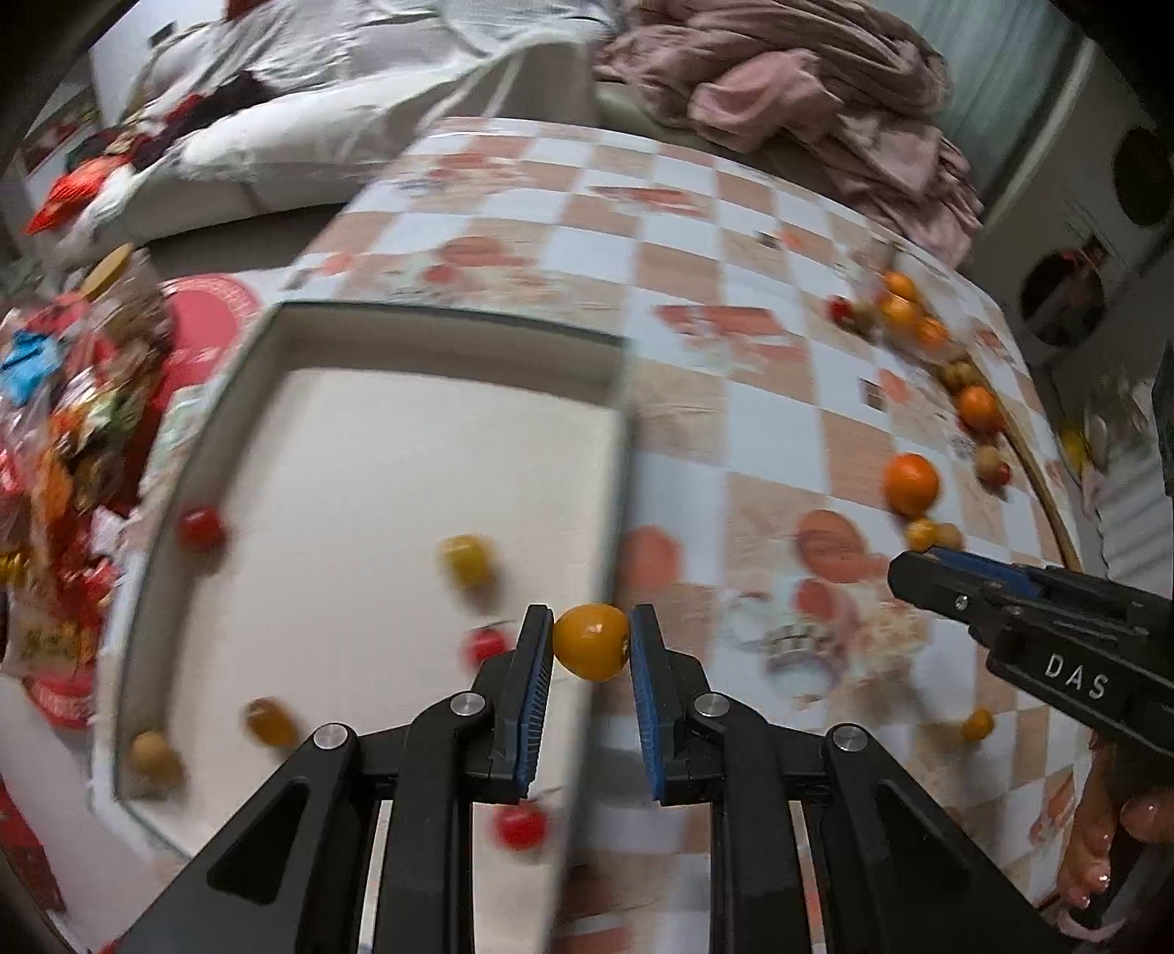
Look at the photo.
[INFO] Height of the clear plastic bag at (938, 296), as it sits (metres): 0.048
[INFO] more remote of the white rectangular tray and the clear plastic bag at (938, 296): clear plastic bag
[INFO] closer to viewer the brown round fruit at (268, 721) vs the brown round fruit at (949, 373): brown round fruit at (268, 721)
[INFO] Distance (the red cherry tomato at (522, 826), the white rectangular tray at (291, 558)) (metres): 0.153
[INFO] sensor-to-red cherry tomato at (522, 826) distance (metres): 0.133
